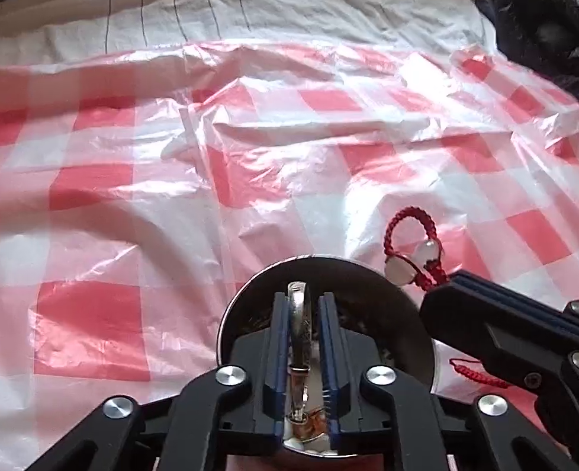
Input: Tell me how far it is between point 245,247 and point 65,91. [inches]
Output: 9.5
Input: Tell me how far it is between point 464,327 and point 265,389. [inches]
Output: 2.2
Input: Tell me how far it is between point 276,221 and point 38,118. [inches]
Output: 9.8
